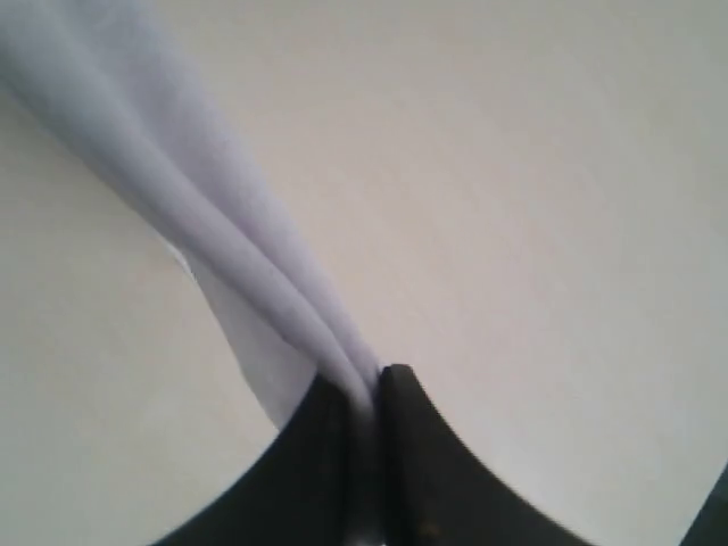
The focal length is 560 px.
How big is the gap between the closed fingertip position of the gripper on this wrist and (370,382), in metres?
0.016

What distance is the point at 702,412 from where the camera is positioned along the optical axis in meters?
0.443

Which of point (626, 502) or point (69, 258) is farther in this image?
point (626, 502)

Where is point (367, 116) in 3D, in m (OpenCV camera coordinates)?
(0.004, -0.082, 0.339)

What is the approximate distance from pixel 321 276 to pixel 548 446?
199mm

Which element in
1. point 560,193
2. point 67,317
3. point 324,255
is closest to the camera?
point 67,317

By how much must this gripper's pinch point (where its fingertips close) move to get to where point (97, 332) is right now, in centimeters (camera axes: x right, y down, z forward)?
(-12.8, 0.8, 15.5)

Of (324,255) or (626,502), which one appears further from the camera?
(626,502)

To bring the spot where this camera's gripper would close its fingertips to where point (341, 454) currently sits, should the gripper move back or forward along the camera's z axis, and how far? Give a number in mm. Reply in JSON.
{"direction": "back", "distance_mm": 35}

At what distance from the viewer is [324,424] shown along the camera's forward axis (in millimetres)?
89

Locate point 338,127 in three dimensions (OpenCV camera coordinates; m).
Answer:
(-0.014, -0.073, 0.331)

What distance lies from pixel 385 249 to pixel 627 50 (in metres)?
0.256

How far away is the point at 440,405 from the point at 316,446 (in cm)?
28.0

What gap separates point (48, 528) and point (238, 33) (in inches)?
10.43

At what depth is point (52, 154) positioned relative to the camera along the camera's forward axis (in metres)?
0.272

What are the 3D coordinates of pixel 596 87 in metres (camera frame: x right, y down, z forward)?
(0.172, -0.120, 0.414)

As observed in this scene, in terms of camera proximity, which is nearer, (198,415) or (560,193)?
(198,415)

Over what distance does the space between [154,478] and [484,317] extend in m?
0.213

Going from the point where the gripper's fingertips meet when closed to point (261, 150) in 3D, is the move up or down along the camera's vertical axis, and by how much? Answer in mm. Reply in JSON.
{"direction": "up", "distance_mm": 88}

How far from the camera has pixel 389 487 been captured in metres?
0.073

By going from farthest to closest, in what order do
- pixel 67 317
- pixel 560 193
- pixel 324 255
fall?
pixel 560 193 → pixel 324 255 → pixel 67 317

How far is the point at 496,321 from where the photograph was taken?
0.370 meters

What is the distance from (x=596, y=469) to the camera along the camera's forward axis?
1.304 feet

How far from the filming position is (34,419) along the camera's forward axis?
0.863 ft

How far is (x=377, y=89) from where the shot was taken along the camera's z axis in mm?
343

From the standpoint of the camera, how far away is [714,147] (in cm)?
46.3

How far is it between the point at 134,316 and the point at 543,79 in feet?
1.005
